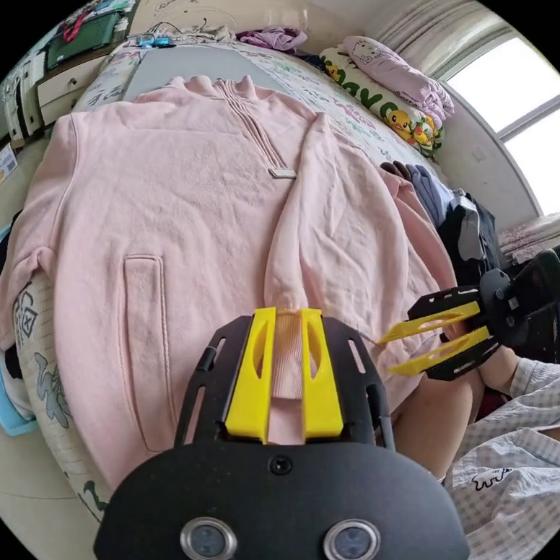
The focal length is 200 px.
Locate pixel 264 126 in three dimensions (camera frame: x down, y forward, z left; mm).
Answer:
(-260, 290, 28)

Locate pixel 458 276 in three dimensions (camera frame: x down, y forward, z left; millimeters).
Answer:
(-18, 315, -364)

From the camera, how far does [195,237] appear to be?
177 mm

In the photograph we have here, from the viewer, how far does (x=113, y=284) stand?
0.13m

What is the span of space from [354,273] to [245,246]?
0.415ft

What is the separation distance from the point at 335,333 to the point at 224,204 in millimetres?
175

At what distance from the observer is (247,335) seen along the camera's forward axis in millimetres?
97

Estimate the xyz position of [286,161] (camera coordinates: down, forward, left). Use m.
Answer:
(-0.174, 0.270, -0.009)

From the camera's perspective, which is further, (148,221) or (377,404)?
(148,221)

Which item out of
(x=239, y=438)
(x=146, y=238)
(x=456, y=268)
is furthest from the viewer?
(x=456, y=268)

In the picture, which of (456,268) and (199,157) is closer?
(199,157)

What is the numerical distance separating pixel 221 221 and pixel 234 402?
172 mm

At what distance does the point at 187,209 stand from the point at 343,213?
7.73 inches

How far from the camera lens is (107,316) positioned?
11.8 centimetres

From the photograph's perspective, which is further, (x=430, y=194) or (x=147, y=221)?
(x=430, y=194)

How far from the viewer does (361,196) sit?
11.56 inches

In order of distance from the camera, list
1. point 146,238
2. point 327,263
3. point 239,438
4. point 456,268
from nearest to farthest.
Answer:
point 239,438 → point 146,238 → point 327,263 → point 456,268

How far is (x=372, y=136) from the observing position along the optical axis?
0.56 meters

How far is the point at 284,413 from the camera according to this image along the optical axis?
0.473ft

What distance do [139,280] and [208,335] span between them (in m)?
0.07

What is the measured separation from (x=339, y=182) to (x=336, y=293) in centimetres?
19.3

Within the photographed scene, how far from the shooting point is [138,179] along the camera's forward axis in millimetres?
177

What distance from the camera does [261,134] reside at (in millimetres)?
276
